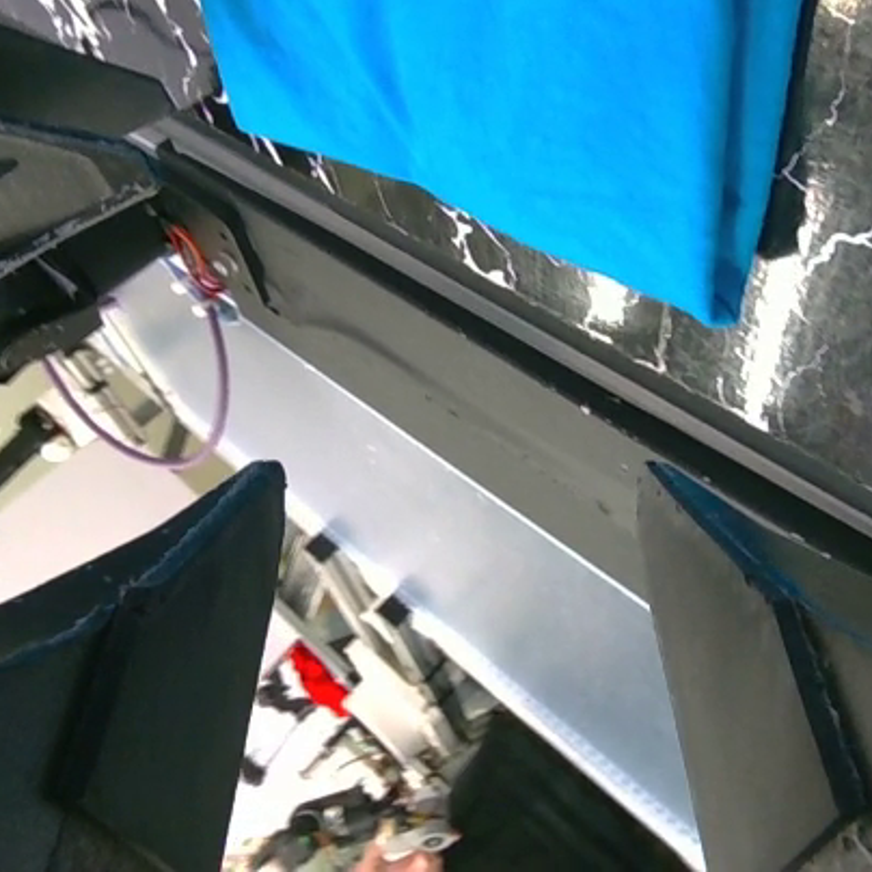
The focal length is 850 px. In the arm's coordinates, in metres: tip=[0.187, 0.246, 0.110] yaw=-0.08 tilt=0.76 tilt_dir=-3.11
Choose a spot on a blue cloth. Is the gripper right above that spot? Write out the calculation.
Blue cloth: at (538, 29)
Spot straight below the gripper: (711, 231)
Error right in the image ≈ -0.050 m
Error up in the image ≈ 0.027 m
Image right, in the arm's axes = (cos(yaw), sin(yaw)) = (cos(-0.08), sin(-0.08)) = (0.997, -0.080)
Image up, in the arm's axes = (-sin(yaw), cos(yaw)) = (0.080, 0.997)
Move = error right * image right + error up * image up = -0.050 * (0.997, -0.080) + 0.027 * (0.080, 0.997) = (-0.048, 0.031) m
Goal = tip + move = (0.187, 0.246) + (-0.048, 0.031) = (0.139, 0.277) m
Length of the move = sqrt((-0.048)^2 + 0.031^2) = 0.057 m
Lined up (within 0.02 m)? 0.057 >= 0.02, so no
